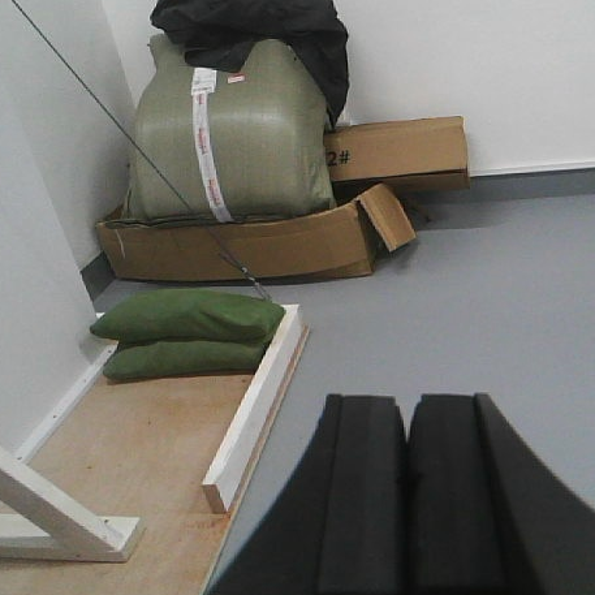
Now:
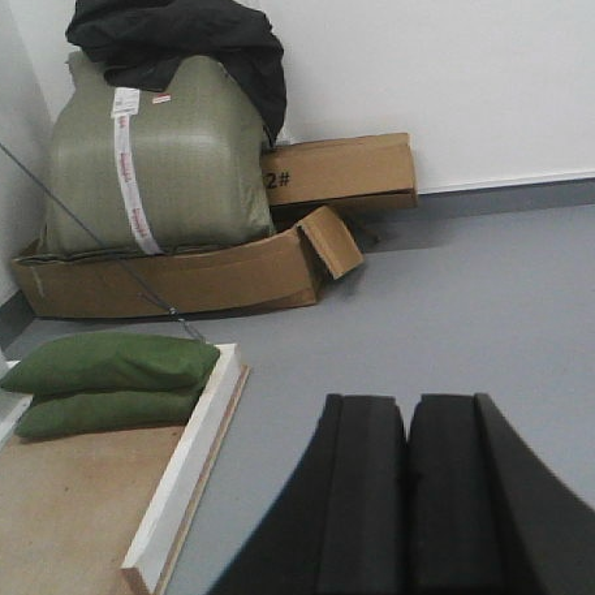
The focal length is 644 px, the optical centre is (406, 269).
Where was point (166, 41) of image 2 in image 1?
[242, 25]
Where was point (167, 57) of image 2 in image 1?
[242, 40]
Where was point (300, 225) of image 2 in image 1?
[358, 200]
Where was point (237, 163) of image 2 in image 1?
[303, 139]
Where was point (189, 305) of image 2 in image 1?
[256, 270]
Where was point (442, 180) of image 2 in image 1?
[494, 163]
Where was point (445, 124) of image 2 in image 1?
[499, 108]
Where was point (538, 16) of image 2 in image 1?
[593, 4]
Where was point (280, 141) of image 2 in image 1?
[341, 122]
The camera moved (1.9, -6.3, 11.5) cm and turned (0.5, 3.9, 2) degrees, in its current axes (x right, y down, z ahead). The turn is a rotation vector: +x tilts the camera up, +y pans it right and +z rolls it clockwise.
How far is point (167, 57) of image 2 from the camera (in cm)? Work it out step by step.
Same point in image 1: (242, 40)
Lens distortion: small
Corrected for the turn = (242, 40) rotated by (-0.5, -3.9, -2) degrees = (187, 48)
Disparity in x = 187 - 167 = 20 px
Pixels from centre = 187 - 406 = -219 px
Depth = (focal length * move right - pixels from centre * move ahead) / disparity = (644 * 1.9 - (-219) * 11.5) / 20 = (1223.6 - (-2518.5)) / 20 = 3742.1 / 20 = 187.1 cm
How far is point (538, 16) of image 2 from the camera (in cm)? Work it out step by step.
Same point in image 1: (593, 4)
Lens distortion: small
Corrected for the turn = (593, 4) rotated by (-0.5, -3.9, -2) degrees = (537, 9)
Disparity in y = 9 - 16 = -7 px, too small to triangulate
Depth: about 204.6 cm
